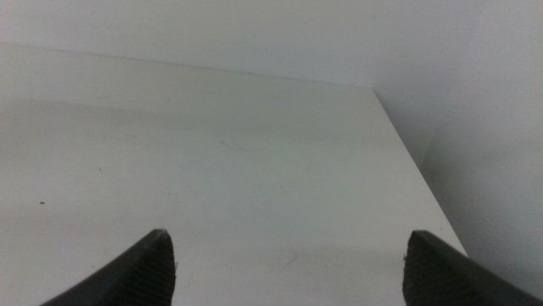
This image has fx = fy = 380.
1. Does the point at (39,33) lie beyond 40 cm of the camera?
yes
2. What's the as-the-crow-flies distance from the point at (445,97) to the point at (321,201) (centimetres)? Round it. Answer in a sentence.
The segment joining the point at (445,97) and the point at (321,201) has a length of 41 cm.
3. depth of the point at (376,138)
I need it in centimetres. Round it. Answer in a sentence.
The camera is separated from the point at (376,138) by 50 cm.
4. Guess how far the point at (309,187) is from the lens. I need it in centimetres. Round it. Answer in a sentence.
The point at (309,187) sits 39 cm from the camera.
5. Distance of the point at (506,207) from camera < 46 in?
yes
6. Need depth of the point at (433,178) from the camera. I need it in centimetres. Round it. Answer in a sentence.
The camera is separated from the point at (433,178) by 67 cm.
